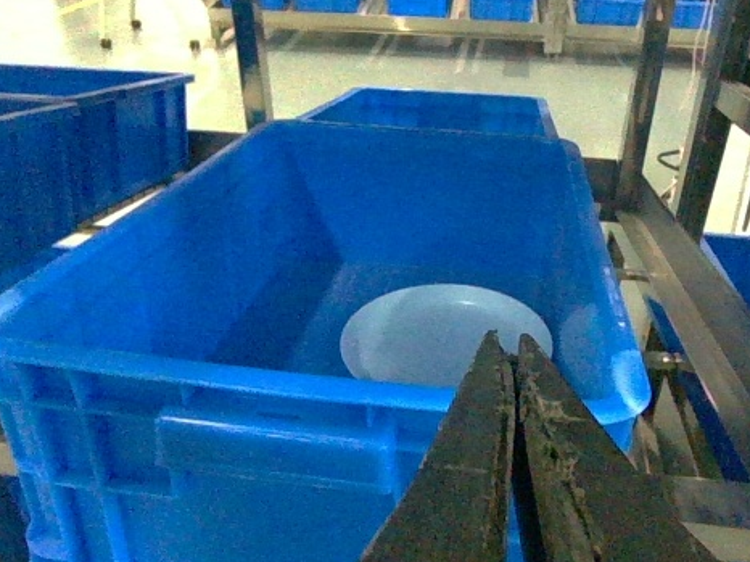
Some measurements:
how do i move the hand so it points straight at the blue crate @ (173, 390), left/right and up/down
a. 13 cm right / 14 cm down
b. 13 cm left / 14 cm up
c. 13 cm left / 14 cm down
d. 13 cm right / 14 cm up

c

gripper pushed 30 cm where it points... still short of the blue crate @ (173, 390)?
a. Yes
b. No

b

